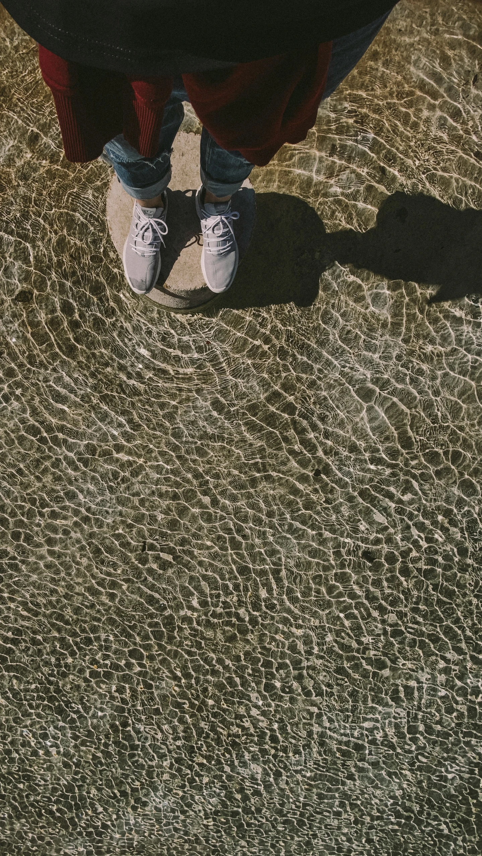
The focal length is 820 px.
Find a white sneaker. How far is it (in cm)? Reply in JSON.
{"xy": [217, 243], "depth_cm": 200.5}
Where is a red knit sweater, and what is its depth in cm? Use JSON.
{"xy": [213, 98], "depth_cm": 123.6}
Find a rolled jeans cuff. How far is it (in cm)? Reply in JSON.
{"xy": [150, 189], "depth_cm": 178.4}
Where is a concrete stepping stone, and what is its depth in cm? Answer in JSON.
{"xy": [181, 229], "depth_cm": 209.0}
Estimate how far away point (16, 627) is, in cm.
212.6
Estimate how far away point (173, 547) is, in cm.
209.8
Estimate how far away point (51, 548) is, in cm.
211.5
